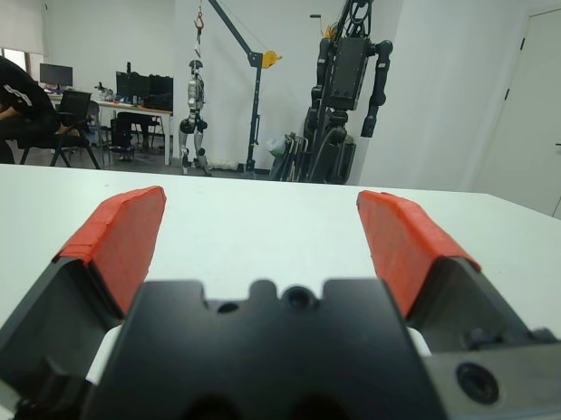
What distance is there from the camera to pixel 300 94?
317.3cm

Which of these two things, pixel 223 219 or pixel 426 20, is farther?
pixel 426 20

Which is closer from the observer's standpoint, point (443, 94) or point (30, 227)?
point (30, 227)

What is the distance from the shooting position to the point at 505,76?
2.52 meters

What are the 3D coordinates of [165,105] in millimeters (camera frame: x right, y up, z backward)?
(-1420, 1291, -3326)

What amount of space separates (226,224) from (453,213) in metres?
0.52

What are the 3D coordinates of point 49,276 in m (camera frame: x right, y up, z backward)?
(-0.061, -0.018, -0.067)

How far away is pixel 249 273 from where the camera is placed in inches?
11.08

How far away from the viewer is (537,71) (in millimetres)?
2291

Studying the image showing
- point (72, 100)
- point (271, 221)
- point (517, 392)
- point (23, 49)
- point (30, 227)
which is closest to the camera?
point (517, 392)

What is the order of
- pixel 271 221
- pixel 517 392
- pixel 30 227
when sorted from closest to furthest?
pixel 517 392 → pixel 30 227 → pixel 271 221

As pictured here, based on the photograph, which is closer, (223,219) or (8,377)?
(8,377)

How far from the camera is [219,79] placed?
9.798 feet

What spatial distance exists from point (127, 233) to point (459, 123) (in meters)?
3.15

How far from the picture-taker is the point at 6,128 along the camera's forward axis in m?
1.70

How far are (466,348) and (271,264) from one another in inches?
9.56

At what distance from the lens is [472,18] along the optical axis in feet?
7.77

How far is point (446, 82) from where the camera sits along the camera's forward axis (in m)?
2.51

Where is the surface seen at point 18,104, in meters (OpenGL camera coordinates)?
(-1.757, 0.713, -1.711)

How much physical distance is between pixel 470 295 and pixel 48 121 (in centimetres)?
260.6

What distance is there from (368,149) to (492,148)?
1170 mm

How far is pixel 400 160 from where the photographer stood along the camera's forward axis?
2.63 meters

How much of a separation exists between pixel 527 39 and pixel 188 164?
3.26 metres
